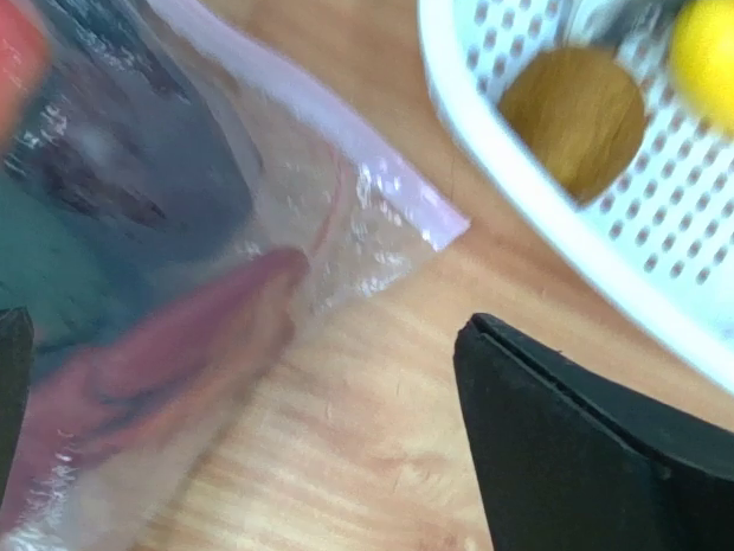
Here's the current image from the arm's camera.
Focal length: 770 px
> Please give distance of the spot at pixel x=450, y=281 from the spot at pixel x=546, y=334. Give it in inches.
roughly 1.9 inches
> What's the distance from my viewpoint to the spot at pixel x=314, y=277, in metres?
roughly 0.327 metres
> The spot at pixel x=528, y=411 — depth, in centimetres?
roughly 11.6 centimetres
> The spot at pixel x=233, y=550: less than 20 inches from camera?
yes
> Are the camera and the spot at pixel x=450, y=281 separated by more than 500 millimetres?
no
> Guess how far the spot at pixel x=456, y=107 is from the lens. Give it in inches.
roughly 9.8 inches
